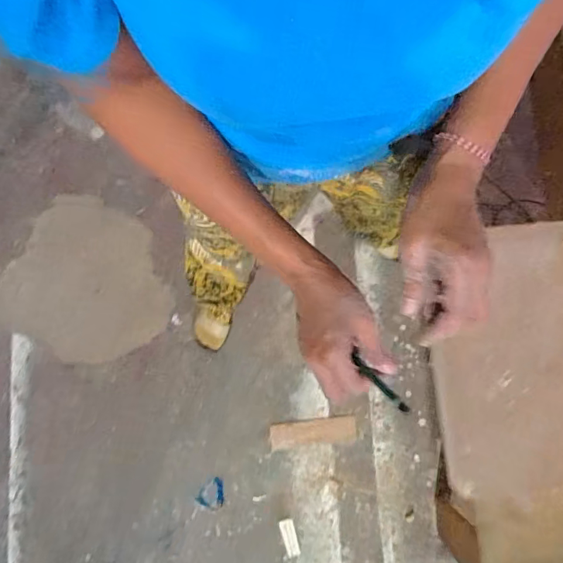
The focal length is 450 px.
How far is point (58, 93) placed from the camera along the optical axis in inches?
54.11

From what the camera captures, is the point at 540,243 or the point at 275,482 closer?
the point at 540,243

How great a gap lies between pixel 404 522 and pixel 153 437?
2.140 feet

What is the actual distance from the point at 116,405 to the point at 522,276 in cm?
109.4

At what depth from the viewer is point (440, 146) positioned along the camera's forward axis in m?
0.314

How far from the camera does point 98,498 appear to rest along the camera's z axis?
1.191m

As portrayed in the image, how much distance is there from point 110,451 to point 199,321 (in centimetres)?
39.6

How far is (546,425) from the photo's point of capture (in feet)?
1.210

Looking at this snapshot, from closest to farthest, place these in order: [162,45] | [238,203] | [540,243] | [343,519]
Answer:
[162,45] → [238,203] → [540,243] → [343,519]

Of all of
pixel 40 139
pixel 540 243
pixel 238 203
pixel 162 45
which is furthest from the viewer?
pixel 40 139

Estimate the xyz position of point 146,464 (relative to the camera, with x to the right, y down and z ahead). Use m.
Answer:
(-0.337, 0.462, 1.183)

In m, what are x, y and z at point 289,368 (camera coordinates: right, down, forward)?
(0.026, 0.228, 1.187)

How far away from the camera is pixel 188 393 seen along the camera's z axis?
1.177 metres

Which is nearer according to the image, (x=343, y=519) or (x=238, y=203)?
(x=238, y=203)

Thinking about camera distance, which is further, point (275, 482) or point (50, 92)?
point (50, 92)

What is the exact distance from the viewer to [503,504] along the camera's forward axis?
0.364 m

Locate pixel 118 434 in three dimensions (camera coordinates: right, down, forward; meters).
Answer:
(-0.411, 0.391, 1.203)

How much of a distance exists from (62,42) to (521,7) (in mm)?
232

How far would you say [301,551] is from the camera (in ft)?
3.618

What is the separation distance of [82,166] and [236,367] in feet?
2.398

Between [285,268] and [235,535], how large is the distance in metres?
0.997

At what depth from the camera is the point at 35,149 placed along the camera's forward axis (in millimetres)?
1359

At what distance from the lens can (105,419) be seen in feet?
3.989
